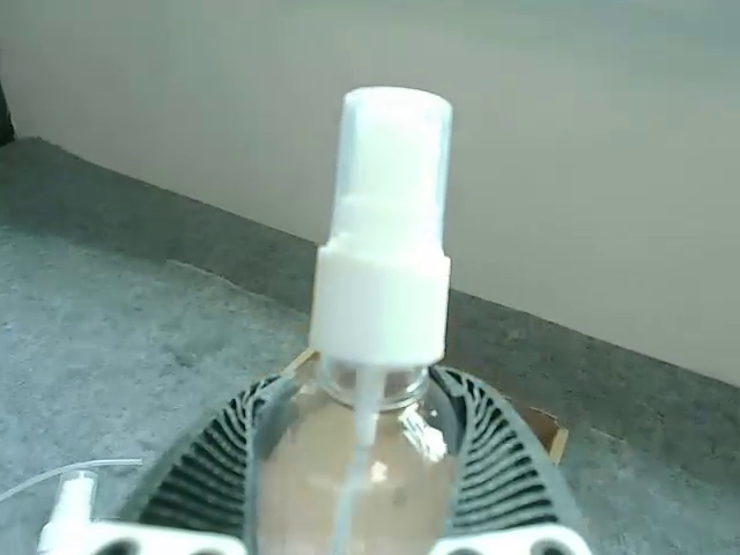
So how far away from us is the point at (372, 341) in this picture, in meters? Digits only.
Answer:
0.091
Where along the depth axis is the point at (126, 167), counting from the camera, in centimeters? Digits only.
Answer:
57.1
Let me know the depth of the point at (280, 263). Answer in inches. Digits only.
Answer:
18.3
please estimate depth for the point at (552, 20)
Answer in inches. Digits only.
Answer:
12.8
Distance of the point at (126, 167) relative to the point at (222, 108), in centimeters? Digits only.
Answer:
16.9
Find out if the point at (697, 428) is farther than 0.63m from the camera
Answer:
No.
